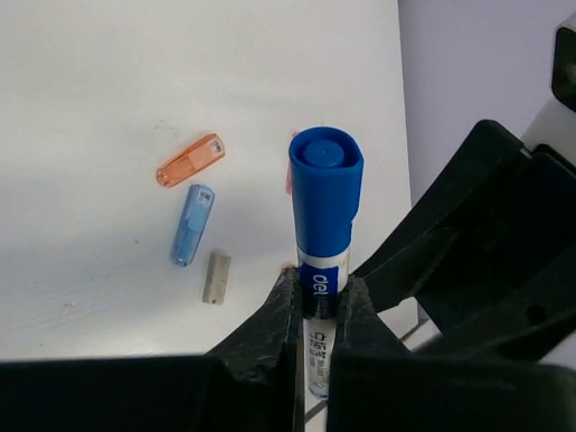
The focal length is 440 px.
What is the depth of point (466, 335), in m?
0.173
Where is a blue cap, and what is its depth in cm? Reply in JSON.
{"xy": [326, 156], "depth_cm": 9.4}
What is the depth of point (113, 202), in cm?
38.2
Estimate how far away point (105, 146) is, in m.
0.377
